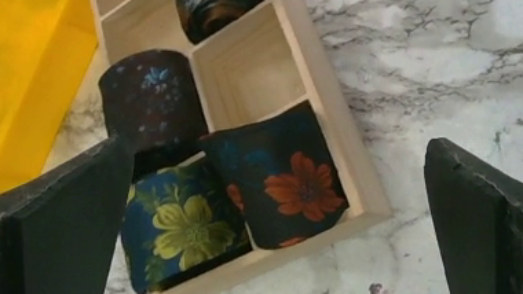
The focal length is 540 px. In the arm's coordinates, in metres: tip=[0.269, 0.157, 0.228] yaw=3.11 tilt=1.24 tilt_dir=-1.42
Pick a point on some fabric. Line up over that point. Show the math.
Fabric: pixel (274, 165)
Going straight down, the gripper lands at: (453, 208)
Gap right in the picture ≈ -0.074 m
Gap up in the picture ≈ 0.020 m
Picture right, in the arm's axes = (cos(yaw), sin(yaw)) = (cos(3.11), sin(3.11)) = (-1.000, 0.032)
Picture up, in the arm's axes = (-sin(yaw), cos(yaw)) = (-0.032, -1.000)
Move = gap right * picture right + gap up * picture up = -0.074 * (-1.000, 0.032) + 0.020 * (-0.032, -1.000) = (0.073, -0.022) m
Target = tip + move = (0.269, 0.157) + (0.073, -0.022) = (0.342, 0.135) m
Length of the move = sqrt(0.073^2 + (-0.022)^2) = 0.076 m
Lined up to begin with (within 0.02 m)? 0.076 >= 0.02, so no
